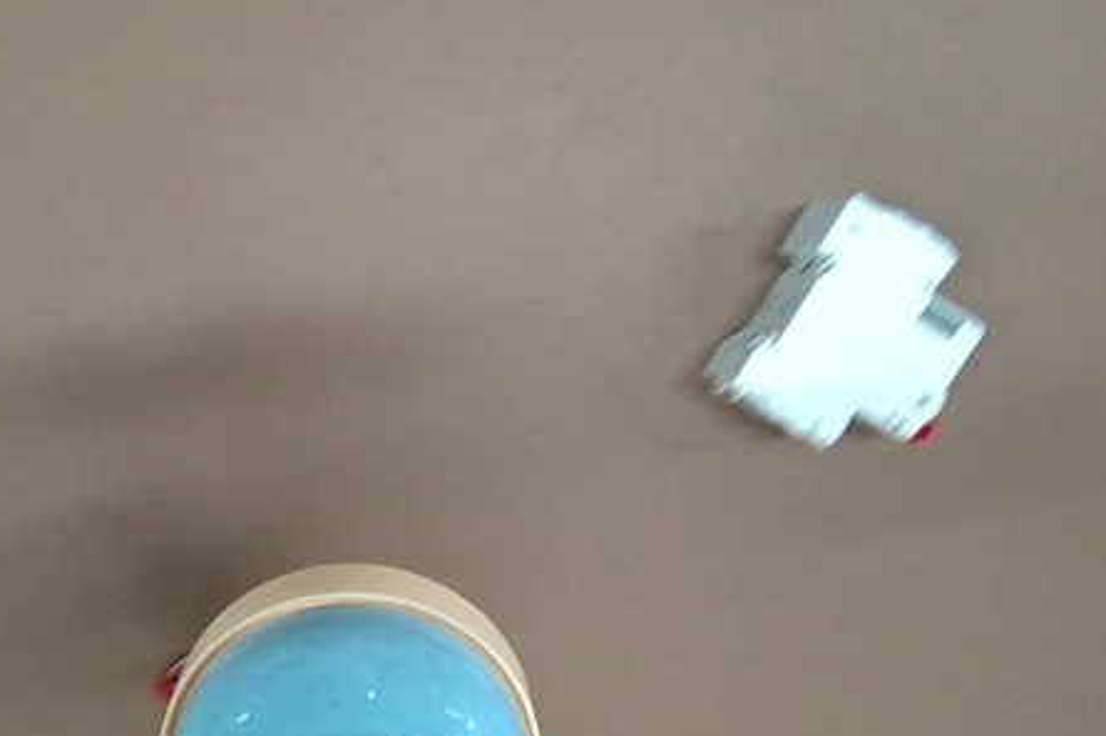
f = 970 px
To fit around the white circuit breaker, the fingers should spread 66 mm.
